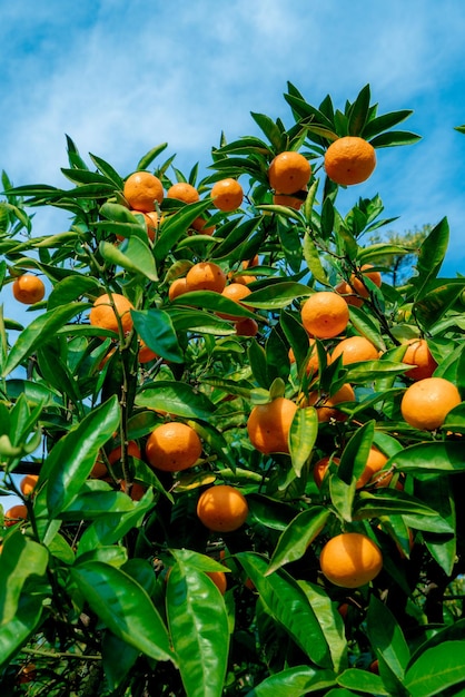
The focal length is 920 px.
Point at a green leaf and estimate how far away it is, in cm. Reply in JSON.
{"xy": [288, 607], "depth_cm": 83.3}
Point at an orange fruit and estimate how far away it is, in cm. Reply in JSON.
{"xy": [350, 560], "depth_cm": 83.8}
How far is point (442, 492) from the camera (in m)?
0.895
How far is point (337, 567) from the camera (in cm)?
84.6
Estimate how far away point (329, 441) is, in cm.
100.2
